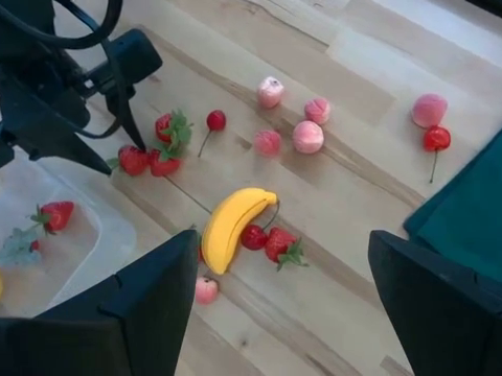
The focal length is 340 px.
Roughly where is the banana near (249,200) relative to the camera, in m? Use x right, y up, z forward for the axes and give x, y, z.
Answer:
-0.013, -0.013, 0.335
